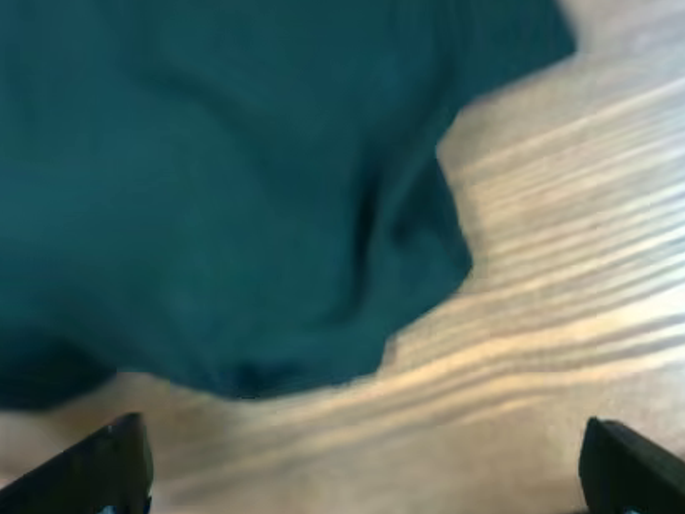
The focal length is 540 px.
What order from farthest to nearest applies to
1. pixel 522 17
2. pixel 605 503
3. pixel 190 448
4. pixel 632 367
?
pixel 190 448 → pixel 632 367 → pixel 522 17 → pixel 605 503

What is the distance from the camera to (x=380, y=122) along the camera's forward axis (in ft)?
1.004

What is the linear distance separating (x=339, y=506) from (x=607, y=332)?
0.216 metres

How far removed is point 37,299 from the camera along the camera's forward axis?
1.249 ft

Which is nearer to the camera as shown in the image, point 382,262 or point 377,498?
point 382,262

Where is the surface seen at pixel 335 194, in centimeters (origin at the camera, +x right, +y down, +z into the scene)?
(-0.3, -3.7, 31.9)

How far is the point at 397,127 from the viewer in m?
0.306

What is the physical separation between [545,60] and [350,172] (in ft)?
0.410

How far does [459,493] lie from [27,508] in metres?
0.338

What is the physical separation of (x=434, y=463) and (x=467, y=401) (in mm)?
50

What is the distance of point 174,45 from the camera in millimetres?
318

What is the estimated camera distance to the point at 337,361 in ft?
1.146

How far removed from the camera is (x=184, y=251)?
0.346 metres

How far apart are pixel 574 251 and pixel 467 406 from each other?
118 millimetres

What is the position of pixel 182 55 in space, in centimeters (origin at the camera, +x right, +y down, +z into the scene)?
(-9.3, -11.7, 31.8)

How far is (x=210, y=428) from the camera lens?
39.2 cm

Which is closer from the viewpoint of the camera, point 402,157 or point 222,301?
point 402,157

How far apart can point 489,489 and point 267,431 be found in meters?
0.154

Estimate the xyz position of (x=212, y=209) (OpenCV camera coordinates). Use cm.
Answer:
(-7.8, -2.9, 33.5)

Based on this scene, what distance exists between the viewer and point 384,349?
345 mm

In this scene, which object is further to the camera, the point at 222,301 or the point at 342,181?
the point at 222,301

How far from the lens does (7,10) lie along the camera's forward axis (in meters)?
0.337

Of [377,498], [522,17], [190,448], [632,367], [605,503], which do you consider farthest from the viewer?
[190,448]
